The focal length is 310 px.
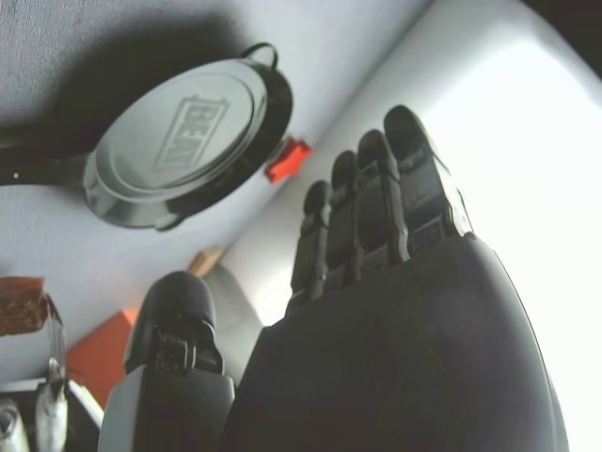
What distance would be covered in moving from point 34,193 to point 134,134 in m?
0.062

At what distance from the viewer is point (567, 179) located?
342 millimetres

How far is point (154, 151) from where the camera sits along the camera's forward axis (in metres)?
0.207

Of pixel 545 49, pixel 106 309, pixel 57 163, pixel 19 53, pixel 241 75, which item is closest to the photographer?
pixel 19 53

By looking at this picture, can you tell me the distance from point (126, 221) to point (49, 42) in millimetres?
125

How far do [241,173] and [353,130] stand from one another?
6.17 inches

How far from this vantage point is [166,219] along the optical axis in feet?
0.841

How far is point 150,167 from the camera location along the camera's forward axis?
216mm

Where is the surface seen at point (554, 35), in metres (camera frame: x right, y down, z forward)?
(0.228, -0.202, 0.297)

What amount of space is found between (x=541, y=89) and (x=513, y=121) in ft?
0.122

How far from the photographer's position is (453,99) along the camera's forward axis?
33.3 cm

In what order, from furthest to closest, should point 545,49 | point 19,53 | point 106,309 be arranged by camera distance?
point 106,309 → point 545,49 → point 19,53

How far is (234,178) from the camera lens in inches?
11.31

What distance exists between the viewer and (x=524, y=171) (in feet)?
1.157

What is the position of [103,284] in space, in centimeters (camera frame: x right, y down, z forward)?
(-22.2, 4.5, 31.4)

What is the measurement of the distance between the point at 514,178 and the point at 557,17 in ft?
0.545

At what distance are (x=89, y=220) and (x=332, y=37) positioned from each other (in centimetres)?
22.5

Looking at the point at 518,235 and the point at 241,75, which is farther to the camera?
the point at 518,235

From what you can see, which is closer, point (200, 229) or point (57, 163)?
point (57, 163)

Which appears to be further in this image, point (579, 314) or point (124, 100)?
point (579, 314)

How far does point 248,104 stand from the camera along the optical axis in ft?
0.767

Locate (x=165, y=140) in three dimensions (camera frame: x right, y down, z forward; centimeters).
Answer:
(-10.4, -6.6, 20.5)

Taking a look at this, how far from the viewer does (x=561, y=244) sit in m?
0.376
